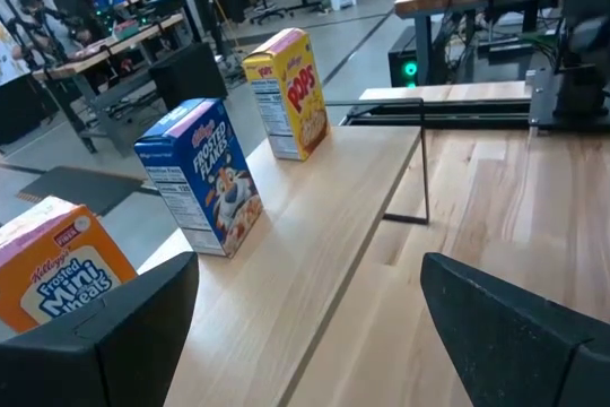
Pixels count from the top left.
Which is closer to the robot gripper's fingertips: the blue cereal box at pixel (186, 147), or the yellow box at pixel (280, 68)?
the blue cereal box
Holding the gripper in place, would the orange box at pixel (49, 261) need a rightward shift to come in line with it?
yes
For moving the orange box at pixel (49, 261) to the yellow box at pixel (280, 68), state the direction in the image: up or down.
up
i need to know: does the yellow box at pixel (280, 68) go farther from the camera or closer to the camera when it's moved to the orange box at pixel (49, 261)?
closer
